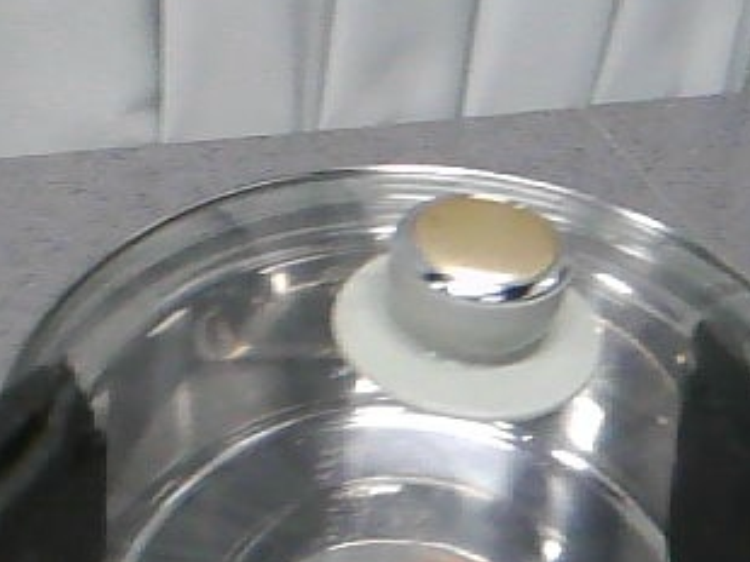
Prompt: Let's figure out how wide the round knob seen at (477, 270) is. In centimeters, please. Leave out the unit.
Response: 4.3

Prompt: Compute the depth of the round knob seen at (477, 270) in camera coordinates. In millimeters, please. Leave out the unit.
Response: 286

